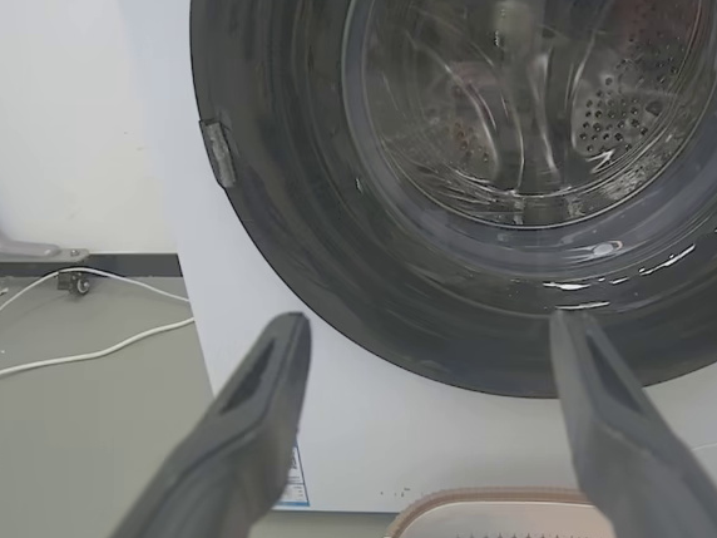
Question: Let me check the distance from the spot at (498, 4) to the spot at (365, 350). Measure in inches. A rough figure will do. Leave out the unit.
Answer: 12

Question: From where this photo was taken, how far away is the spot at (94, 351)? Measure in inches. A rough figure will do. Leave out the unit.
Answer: 42

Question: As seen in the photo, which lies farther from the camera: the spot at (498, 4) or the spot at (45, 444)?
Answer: spot at (45, 444)

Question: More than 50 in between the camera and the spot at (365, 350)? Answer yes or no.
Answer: no

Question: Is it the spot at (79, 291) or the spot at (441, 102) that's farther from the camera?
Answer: spot at (79, 291)

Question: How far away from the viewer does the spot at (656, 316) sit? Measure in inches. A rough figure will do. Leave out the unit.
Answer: 18

